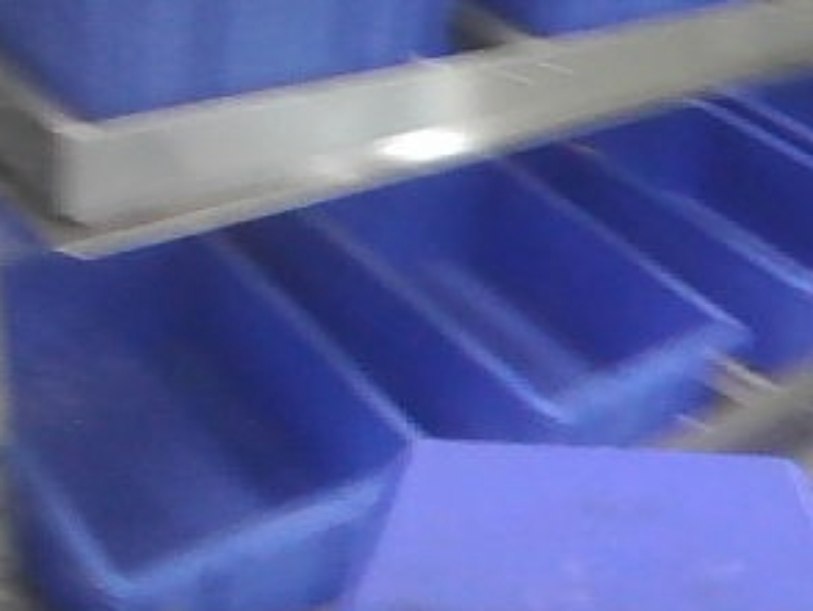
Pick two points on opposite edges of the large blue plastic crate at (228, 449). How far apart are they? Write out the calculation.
Physical size ≈ 34.5 cm
Edge pixels: (15, 471), (406, 432)
Size in pixels = sqrt((406 - 15)^2 + (471 - 432)^2) = 393 px
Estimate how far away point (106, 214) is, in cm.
97.2
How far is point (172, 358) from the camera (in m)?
1.542
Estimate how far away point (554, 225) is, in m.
1.765
